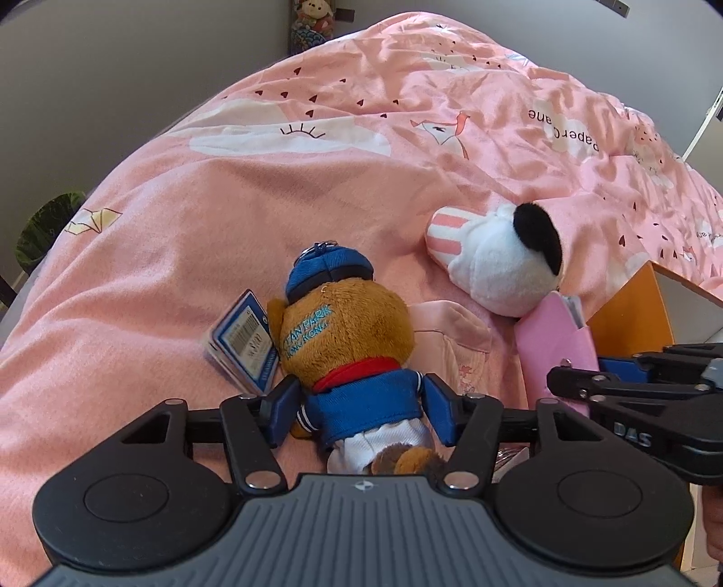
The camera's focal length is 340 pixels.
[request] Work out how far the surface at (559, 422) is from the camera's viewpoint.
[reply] 0.082 m
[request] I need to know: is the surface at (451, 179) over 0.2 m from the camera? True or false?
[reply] true
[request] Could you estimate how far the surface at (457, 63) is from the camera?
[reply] 0.603 m
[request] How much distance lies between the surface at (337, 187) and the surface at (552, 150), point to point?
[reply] 0.438 m
